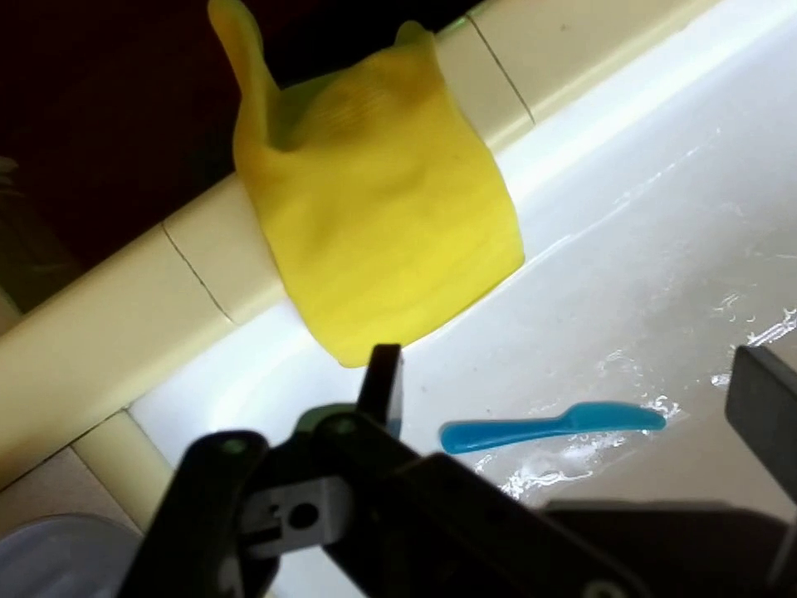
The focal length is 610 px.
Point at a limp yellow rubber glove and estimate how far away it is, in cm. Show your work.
Location: (368, 173)
Edge pixels: (251, 197), (458, 110)
Size in the image = √((458 − 251)² + (197 − 110)²) = 225 px
Actual size ≈ 9.2 cm
Distance from the camera = focal length × actual size ÷ size in the image = 610 × 9.2 ÷ 225 = 24.9 cm
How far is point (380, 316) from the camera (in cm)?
29.4
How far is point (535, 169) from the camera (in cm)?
28.6
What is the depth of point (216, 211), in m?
0.255
